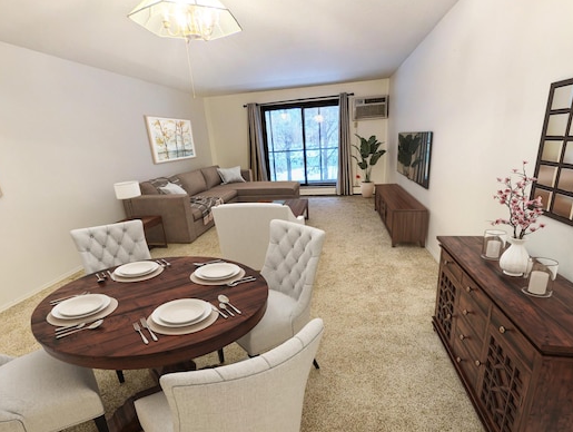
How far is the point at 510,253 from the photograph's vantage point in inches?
52.9

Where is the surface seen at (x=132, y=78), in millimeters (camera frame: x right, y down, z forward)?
(-2373, -2145, 4234)

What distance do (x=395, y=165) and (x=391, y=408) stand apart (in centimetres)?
440

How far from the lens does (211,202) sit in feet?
15.2

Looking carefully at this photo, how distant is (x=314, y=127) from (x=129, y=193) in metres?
4.37

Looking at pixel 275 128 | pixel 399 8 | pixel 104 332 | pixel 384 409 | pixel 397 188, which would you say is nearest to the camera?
pixel 104 332

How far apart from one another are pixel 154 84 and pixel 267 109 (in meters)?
2.59

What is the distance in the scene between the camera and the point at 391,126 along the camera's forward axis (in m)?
5.60

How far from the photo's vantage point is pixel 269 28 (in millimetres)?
2622

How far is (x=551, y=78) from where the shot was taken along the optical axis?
1403 millimetres

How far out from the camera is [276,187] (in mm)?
5426

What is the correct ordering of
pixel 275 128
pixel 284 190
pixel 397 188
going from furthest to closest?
pixel 275 128 > pixel 284 190 > pixel 397 188

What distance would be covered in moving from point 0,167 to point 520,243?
4100 millimetres

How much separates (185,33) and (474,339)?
2430 millimetres

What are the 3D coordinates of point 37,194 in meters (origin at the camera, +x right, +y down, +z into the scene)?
(-2.63, -0.24, 2.94)

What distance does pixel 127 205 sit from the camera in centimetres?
400

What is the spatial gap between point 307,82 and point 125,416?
569cm

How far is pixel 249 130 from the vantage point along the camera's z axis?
651 centimetres

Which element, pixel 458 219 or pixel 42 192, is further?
pixel 42 192

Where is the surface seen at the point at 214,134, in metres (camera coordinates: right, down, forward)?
(-1.81, -2.08, 6.86)

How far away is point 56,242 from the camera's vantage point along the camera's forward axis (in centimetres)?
315

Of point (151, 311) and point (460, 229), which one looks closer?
point (151, 311)
